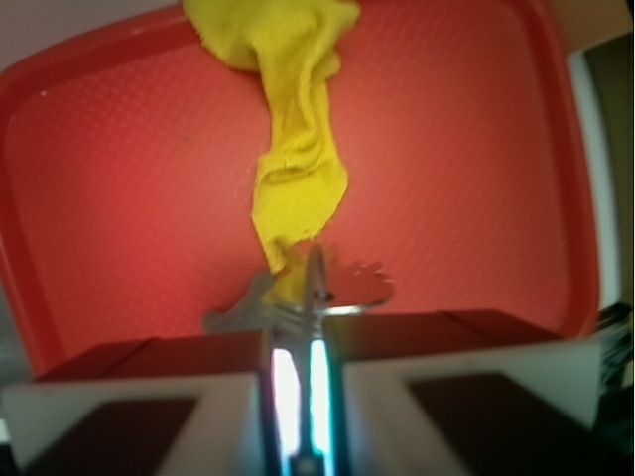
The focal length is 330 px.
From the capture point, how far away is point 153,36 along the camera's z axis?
18.1cm

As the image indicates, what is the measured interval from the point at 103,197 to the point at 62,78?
0.08 meters

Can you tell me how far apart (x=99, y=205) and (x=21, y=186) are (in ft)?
0.19

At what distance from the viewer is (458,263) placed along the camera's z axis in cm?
21.6

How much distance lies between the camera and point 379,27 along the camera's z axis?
19.4 cm

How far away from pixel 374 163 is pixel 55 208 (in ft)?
0.69

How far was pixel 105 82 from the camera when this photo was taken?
0.19 meters

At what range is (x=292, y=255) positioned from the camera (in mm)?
208

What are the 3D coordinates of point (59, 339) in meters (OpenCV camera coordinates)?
(-0.168, 0.067, 0.215)

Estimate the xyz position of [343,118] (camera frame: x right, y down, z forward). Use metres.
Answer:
(0.026, -0.077, 0.202)

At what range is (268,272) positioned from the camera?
0.21 meters

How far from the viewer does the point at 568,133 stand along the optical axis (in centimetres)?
20.1

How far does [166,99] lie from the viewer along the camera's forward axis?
19.7 cm

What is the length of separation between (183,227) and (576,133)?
0.27m

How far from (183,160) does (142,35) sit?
0.243 feet

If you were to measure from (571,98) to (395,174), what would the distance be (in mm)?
127

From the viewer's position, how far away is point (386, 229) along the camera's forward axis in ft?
0.69

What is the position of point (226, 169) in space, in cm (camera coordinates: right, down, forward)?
(-4.7, -4.6, 20.3)
